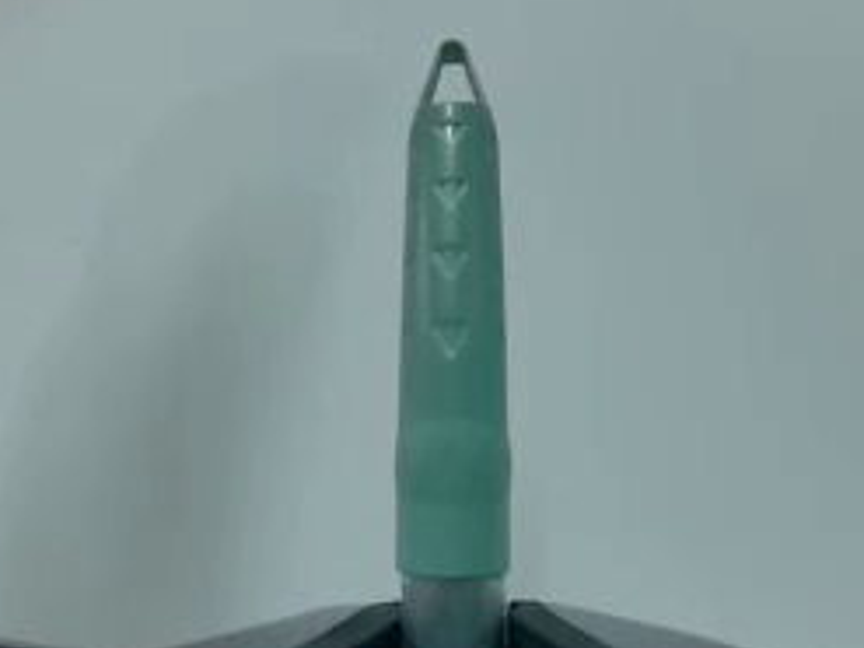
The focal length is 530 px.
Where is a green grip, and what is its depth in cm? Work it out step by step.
Location: (452, 443)
Opposite edges: (404, 311), (501, 311)
Apparent size = 501 - 404 = 97 px
True size ≈ 1.8 cm
Distance = focal length × true size / apparent size = 530 × 1.8 / 97 = 9.8 cm
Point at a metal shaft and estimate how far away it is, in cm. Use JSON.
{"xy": [452, 621], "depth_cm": 9.0}
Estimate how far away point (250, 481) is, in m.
0.270
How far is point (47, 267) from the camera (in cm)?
35.7
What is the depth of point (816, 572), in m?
0.206
